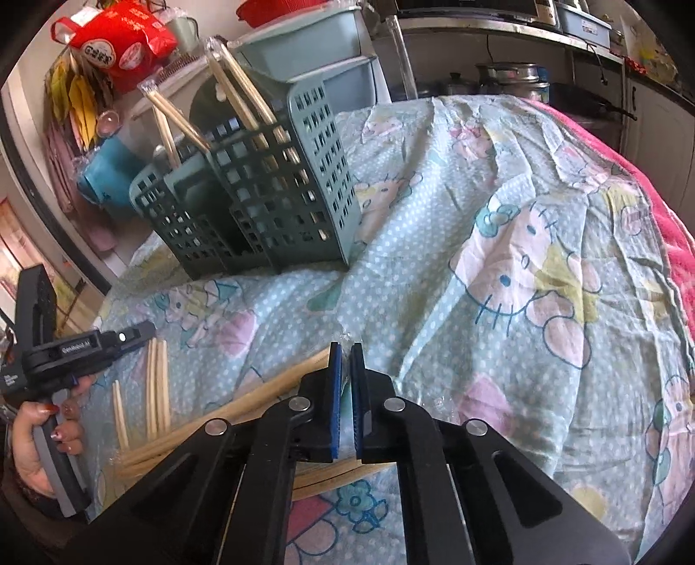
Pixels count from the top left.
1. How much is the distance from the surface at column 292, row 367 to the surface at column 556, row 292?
The distance is about 16.0 cm.
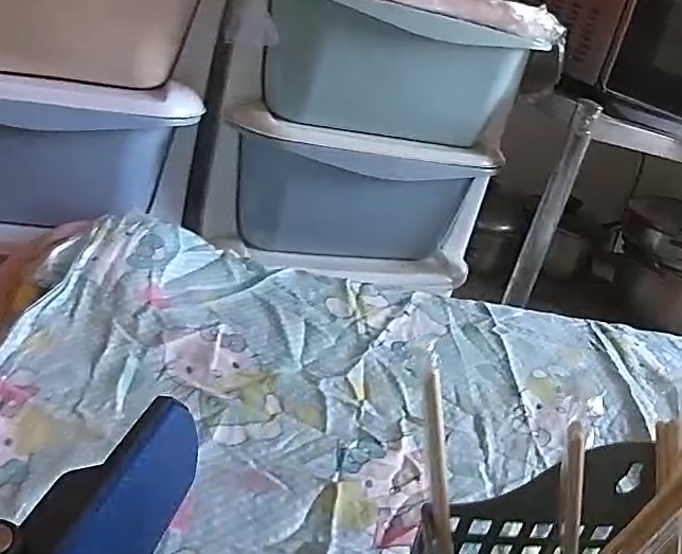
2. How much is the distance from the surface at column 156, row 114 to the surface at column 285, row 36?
The distance is about 15.1 cm.
